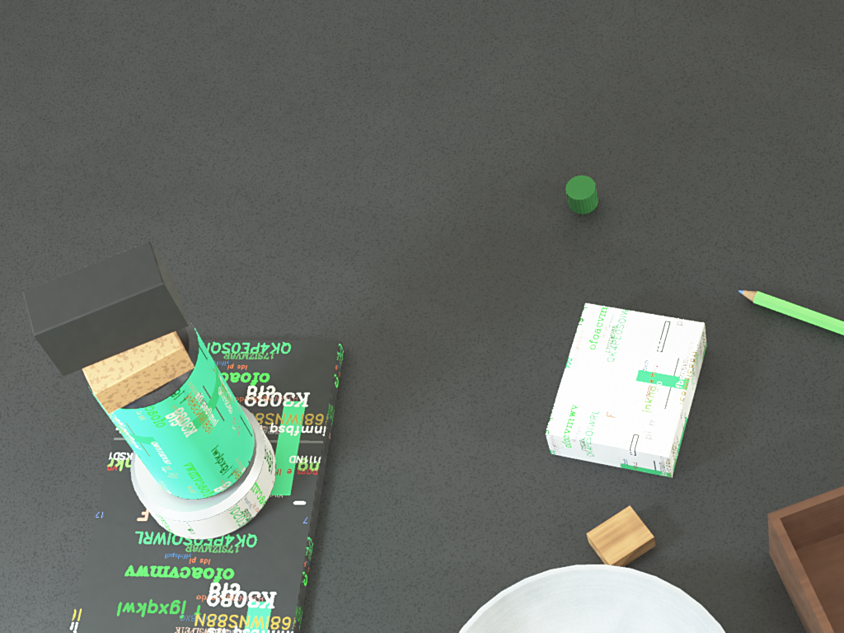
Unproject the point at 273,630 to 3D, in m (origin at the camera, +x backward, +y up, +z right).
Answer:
(-1.007, -0.185, -0.088)

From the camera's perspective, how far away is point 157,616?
3.367 feet

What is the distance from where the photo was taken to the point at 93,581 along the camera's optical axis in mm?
1047

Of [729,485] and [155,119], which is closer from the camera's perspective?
[729,485]

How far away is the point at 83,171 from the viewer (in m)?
1.235

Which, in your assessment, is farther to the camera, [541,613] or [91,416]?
[91,416]

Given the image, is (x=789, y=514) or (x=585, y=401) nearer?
(x=789, y=514)

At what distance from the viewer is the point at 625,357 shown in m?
1.037

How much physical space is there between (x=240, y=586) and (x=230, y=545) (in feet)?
0.094

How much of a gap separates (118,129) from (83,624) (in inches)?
15.31

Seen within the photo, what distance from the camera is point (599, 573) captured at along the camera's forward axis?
95.3 centimetres

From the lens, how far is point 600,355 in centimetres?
104.1

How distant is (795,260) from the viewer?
1083mm

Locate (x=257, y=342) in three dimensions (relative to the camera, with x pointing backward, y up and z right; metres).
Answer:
(-1.117, -0.017, -0.107)

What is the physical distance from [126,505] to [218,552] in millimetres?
72

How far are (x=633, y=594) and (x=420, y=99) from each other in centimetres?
41.9

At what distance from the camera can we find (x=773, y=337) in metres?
1.058
